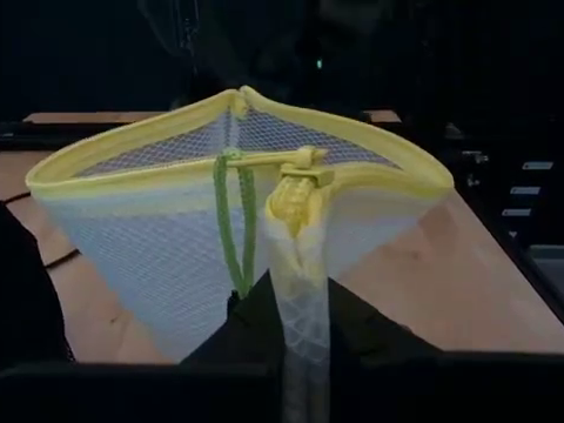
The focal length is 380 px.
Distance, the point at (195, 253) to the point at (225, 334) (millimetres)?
81
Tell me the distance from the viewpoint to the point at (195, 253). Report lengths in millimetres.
141
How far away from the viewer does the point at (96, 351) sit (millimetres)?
304
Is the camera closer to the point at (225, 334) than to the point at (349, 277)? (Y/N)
Y
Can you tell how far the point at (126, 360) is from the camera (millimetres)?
298
